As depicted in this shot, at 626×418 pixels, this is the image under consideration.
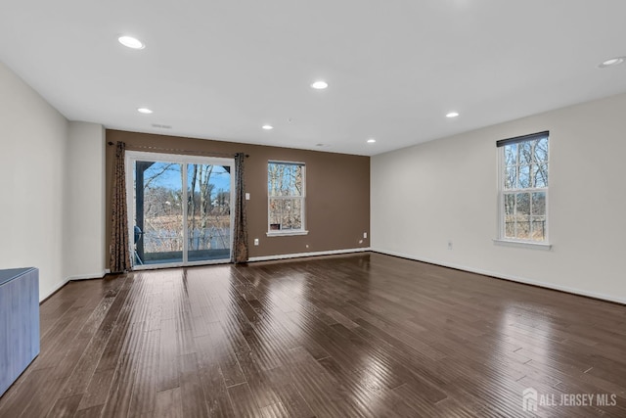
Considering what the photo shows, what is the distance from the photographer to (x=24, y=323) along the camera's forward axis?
2133 mm

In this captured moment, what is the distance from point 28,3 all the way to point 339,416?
128 inches

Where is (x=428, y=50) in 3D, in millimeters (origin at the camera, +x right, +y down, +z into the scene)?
(1006, -1376, 2543)

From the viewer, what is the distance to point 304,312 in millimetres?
3252

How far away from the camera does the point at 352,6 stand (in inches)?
77.7

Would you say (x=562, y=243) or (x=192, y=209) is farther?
(x=192, y=209)

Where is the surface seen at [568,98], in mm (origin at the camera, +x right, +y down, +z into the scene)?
(3224, -1393, 3691)

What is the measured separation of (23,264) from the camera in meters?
3.21

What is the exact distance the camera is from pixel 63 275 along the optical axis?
4.39m

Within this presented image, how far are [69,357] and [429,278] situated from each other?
4572 mm

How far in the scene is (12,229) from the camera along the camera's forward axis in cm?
298

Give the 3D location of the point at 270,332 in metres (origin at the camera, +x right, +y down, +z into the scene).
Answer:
(-0.40, 1.16, 2.76)

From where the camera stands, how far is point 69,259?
15.3 ft

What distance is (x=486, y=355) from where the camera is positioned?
2.30m

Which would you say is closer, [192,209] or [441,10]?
[441,10]

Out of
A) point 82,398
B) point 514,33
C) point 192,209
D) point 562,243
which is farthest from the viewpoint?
point 192,209

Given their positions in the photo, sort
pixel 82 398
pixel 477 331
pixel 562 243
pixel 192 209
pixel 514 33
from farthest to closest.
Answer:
pixel 192 209, pixel 562 243, pixel 477 331, pixel 514 33, pixel 82 398

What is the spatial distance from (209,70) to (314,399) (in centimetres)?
298

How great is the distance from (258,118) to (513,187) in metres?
4.21

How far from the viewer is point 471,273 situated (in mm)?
5148

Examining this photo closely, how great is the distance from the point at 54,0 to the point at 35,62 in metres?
1.23

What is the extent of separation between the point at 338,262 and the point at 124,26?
199 inches

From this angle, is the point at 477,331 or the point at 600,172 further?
the point at 600,172
